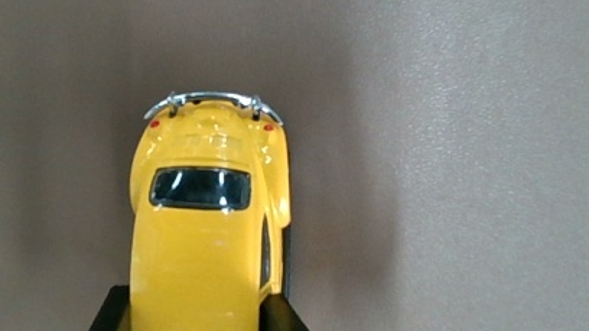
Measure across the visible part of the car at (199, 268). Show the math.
Real span ≈ 4.1 cm
Opposite edges: (131, 268), (285, 269)
Apparent span = √((285 - 131)² + (269 - 268)²) = 154 px
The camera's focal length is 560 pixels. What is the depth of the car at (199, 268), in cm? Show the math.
Depth = focal length · real span / apparent span = 560 · 4.1 / 154 = 14.9 cm
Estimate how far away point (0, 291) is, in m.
0.18
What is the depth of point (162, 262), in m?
0.13
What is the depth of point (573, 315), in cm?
16.0
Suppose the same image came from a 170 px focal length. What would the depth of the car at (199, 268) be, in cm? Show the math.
Depth = focal length · real span / apparent span = 170 · 4.1 / 154 = 4.5 cm
